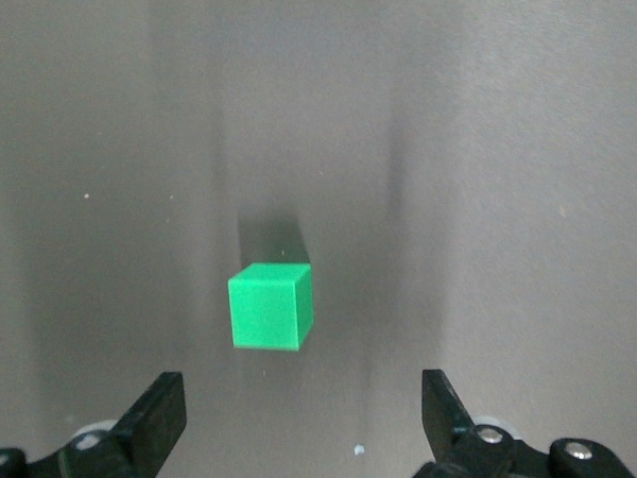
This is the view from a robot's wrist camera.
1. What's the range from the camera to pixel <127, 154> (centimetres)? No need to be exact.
24 centimetres
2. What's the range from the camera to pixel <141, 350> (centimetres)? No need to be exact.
26 centimetres
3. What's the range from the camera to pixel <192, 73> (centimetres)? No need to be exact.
22 centimetres
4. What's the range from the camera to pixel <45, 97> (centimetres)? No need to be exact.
24 centimetres
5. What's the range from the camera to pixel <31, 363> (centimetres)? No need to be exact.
28 centimetres
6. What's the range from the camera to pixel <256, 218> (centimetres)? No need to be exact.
23 centimetres
